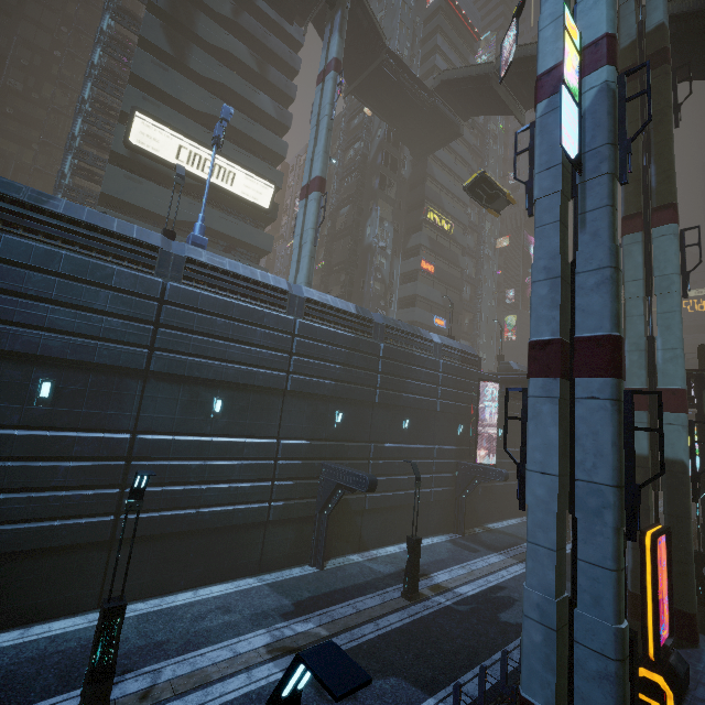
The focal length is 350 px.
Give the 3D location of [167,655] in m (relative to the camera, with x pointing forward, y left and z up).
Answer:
(10.38, 5.43, -8.94)

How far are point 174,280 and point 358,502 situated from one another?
14558 millimetres

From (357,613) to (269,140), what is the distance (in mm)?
33819

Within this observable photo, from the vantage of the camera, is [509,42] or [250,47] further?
[509,42]

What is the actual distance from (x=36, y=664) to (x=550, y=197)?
772 inches

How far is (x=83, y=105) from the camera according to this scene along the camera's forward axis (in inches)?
1001

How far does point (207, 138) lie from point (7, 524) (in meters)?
27.1

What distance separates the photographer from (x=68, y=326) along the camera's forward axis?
39.1 feet

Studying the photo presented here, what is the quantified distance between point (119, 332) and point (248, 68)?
28.9 metres

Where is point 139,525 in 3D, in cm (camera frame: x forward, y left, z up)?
(1288, 779, -634)

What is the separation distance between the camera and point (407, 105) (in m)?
35.2

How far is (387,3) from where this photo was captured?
43719 mm

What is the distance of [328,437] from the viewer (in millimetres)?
18766

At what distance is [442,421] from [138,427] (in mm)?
18865

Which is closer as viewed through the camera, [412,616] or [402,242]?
[412,616]

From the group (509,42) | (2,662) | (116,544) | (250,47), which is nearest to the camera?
(2,662)

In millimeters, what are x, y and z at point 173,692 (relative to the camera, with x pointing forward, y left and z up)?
(9156, 4650, -8827)

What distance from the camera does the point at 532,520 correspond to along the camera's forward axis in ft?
30.7

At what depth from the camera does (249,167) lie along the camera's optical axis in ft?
93.7

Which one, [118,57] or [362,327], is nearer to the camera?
[362,327]

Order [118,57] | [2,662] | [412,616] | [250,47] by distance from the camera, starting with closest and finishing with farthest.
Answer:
1. [2,662]
2. [412,616]
3. [118,57]
4. [250,47]

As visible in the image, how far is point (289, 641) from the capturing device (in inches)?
455

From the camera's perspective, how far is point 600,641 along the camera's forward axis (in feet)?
25.6
